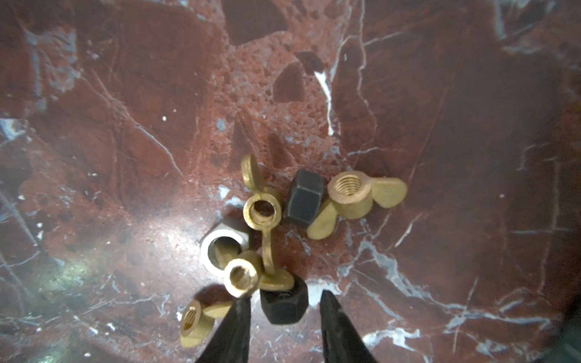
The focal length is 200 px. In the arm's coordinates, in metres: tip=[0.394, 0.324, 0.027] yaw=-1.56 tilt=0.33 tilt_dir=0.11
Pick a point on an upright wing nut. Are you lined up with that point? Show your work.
Upright wing nut: at (263, 210)
Where the gripper would land: (286, 298)
Offset right in the image ≈ -0.012 m
Offset up in the image ≈ 0.035 m
Image right, in the arm's axes = (cos(yaw), sin(yaw)) = (cos(-1.56), sin(-1.56)) = (0.011, -1.000)
Image up, in the arm's axes = (-sin(yaw), cos(yaw)) = (1.000, 0.011)
Move = offset right * image right + offset up * image up = -0.012 * (0.011, -1.000) + 0.035 * (1.000, 0.011) = (0.035, 0.012) m
New position = tip + move = (0.394, 0.324) + (0.035, 0.012) = (0.429, 0.336) m
Distance to move = sqrt(0.035^2 + 0.012^2) = 0.037 m
Lined up (within 0.02 m)? 0.037 >= 0.02, so no
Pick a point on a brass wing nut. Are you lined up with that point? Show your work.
Brass wing nut: at (241, 278)
Where the gripper would land: (286, 298)
Offset right in the image ≈ -0.019 m
Offset up in the image ≈ 0.012 m
Image right, in the arm's axes = (cos(yaw), sin(yaw)) = (cos(-1.56), sin(-1.56)) = (0.011, -1.000)
Image up, in the arm's axes = (-sin(yaw), cos(yaw)) = (1.000, 0.011)
Move = offset right * image right + offset up * image up = -0.019 * (0.011, -1.000) + 0.012 * (1.000, 0.011) = (0.012, 0.019) m
New position = tip + move = (0.394, 0.324) + (0.012, 0.019) = (0.406, 0.343) m
Distance to move = sqrt(0.012^2 + 0.019^2) = 0.022 m
Lined up (within 0.02 m)? 0.022 >= 0.02, so no
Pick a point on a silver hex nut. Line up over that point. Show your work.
Silver hex nut: at (217, 248)
Where the gripper would land: (286, 298)
Offset right in the image ≈ -0.033 m
Offset up in the image ≈ 0.020 m
Image right, in the arm's axes = (cos(yaw), sin(yaw)) = (cos(-1.56), sin(-1.56)) = (0.011, -1.000)
Image up, in the arm's axes = (-sin(yaw), cos(yaw)) = (1.000, 0.011)
Move = offset right * image right + offset up * image up = -0.033 * (0.011, -1.000) + 0.020 * (1.000, 0.011) = (0.020, 0.033) m
New position = tip + move = (0.394, 0.324) + (0.020, 0.033) = (0.414, 0.357) m
Distance to move = sqrt(0.020^2 + 0.033^2) = 0.039 m
Lined up before moving (within 0.02 m)? 0.039 >= 0.02, so no
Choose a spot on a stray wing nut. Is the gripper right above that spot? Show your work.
Stray wing nut: at (195, 323)
Where the gripper would land: (286, 298)
Offset right in the image ≈ -0.044 m
Offset up in the image ≈ -0.017 m
Image right, in the arm's axes = (cos(yaw), sin(yaw)) = (cos(-1.56), sin(-1.56)) = (0.011, -1.000)
Image up, in the arm's axes = (-sin(yaw), cos(yaw)) = (1.000, 0.011)
Move = offset right * image right + offset up * image up = -0.044 * (0.011, -1.000) + (-0.017) * (1.000, 0.011) = (-0.017, 0.044) m
New position = tip + move = (0.394, 0.324) + (-0.017, 0.044) = (0.377, 0.368) m
Distance to move = sqrt((-0.017)^2 + 0.044^2) = 0.047 m
Lined up (within 0.02 m)? 0.047 >= 0.02, so no
